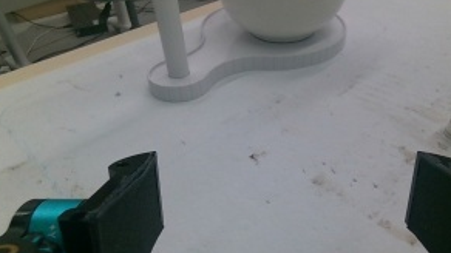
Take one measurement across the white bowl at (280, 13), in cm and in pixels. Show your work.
Physical size ≈ 11.0 cm
Edges: (227, 12), (337, 12)
Apparent size = 337 - 227 = 110 px
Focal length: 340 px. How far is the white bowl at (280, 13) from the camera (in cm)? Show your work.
Depth = focal length × physical size / apparent size = 340 × 11.0 / 110 = 34.0 cm
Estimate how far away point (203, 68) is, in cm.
32.6
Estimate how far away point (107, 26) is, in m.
1.928
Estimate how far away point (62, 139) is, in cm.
27.1
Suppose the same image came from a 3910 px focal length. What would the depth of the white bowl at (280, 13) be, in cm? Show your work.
Depth = focal length × physical size / apparent size = 3910 × 11.0 / 110 = 391.0 cm
